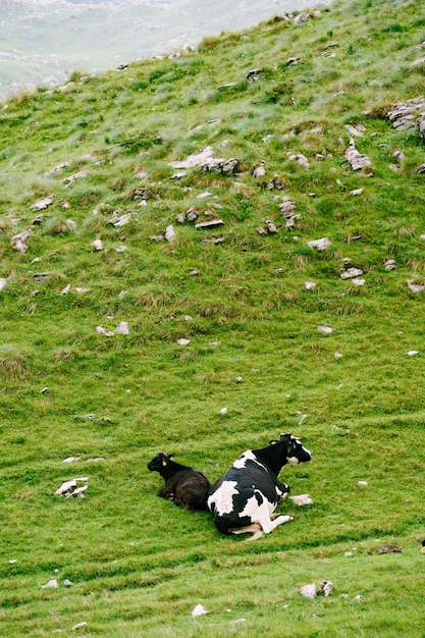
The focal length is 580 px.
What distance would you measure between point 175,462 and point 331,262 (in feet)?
33.4

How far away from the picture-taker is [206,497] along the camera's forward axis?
12.2 m

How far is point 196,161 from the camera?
25266mm

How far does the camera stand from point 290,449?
12883 millimetres

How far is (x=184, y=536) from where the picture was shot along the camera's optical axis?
1133 centimetres

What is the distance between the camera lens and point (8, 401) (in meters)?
16.3

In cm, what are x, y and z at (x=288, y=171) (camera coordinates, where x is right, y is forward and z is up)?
(318, 2395, 613)

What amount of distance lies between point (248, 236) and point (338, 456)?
33.4ft

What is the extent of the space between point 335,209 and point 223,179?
4.83 meters

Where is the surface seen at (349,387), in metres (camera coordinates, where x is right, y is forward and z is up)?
(3.75, 15.78, -1.89)

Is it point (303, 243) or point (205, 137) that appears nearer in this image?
point (303, 243)

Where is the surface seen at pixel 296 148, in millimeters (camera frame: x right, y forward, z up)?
(3655, 25156, 7466)

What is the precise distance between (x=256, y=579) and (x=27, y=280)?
575 inches

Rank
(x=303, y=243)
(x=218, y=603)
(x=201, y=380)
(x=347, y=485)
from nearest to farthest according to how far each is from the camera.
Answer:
1. (x=218, y=603)
2. (x=347, y=485)
3. (x=201, y=380)
4. (x=303, y=243)

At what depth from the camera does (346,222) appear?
21.6 meters

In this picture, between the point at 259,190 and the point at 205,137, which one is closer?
the point at 259,190

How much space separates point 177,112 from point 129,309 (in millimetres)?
16514

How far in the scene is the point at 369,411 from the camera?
48.8ft

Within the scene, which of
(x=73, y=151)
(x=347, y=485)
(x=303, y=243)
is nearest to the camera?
(x=347, y=485)

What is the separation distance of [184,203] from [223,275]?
4397mm

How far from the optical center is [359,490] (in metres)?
12.2

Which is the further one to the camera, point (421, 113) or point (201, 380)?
point (421, 113)

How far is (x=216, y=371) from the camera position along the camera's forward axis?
672 inches
